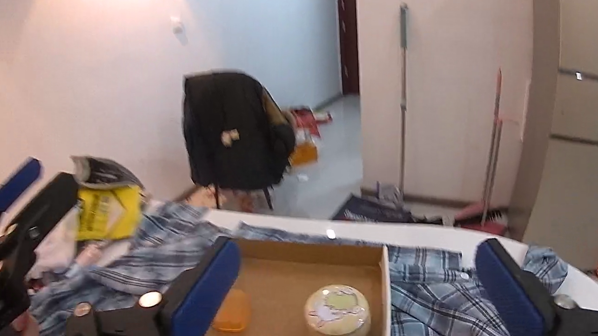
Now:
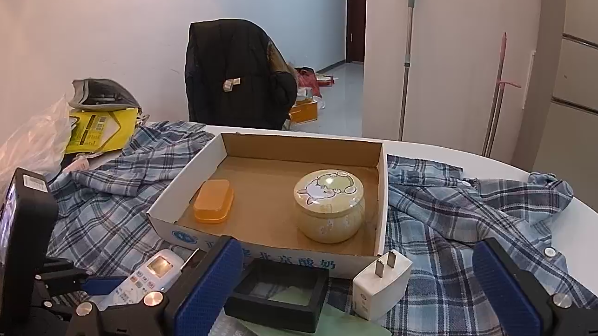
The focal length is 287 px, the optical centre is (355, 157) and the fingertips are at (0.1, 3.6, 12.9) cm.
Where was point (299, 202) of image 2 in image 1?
[311, 324]
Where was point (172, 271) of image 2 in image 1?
out of view
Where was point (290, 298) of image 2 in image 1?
out of view
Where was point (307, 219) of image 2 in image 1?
out of view
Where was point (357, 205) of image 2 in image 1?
[363, 325]
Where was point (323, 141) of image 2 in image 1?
[328, 247]
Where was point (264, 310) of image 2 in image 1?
out of view
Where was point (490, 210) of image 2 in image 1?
[484, 307]
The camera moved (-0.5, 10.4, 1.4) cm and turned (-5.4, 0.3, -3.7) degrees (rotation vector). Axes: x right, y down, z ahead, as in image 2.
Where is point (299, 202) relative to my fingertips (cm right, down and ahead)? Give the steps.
Same point in image 1: (311, 324)
Lens distortion: too large to triangulate
Depth by eye ≈ 26.2 cm
Right of the camera = (x - centre x) × depth / focal length = (299 - 355) × 26.2 / 287 = -5.1 cm
Down from the camera = (y - centre y) × depth / focal length = (202 - 157) × 26.2 / 287 = 4.1 cm
Offset = (right, down, depth) - fingertips = (-5.1, 4.1, 26.2) - (0.1, 3.6, 12.9) = (-5.2, 0.5, 13.3) cm
Between the fingers? no
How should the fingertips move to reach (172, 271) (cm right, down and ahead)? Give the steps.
Same point in image 1: out of view, so can't triangulate
Depth by eye ≈ 20.8 cm
Right of the camera ≈ -16.7 cm
Down from the camera ≈ 10.4 cm
Offset = (right, down, depth) - fingertips = (-16.7, 10.4, 20.8) - (0.1, 3.6, 12.9) = (-16.8, 6.8, 7.9) cm
Between the fingers? no
